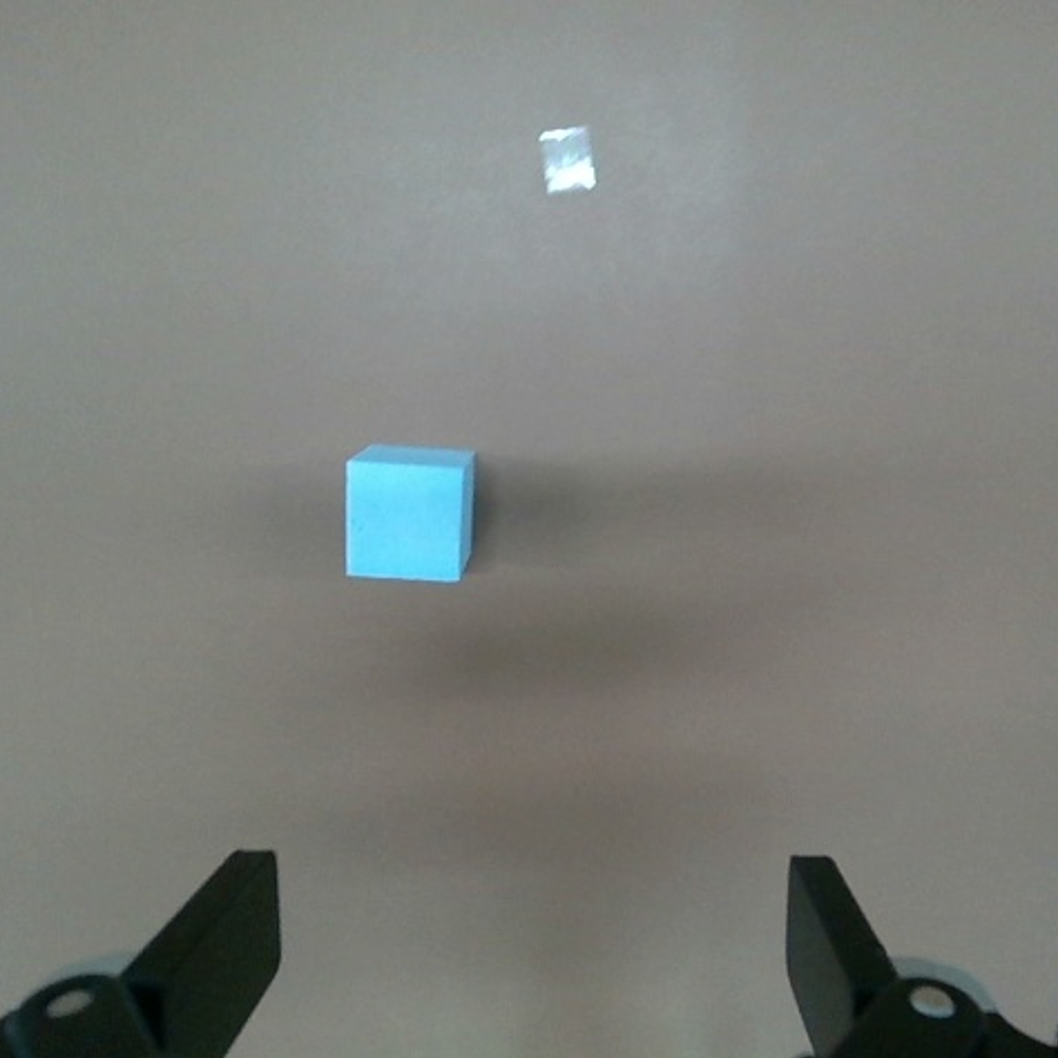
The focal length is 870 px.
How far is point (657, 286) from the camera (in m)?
0.47
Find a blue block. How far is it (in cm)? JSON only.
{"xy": [409, 492], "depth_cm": 44.0}
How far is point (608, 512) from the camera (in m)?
0.51
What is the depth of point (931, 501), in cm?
51.2
